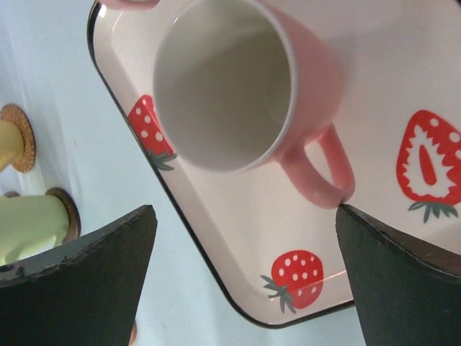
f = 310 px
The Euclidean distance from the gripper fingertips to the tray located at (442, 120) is thirteen centimetres.
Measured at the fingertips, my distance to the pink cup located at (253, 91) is ten centimetres.
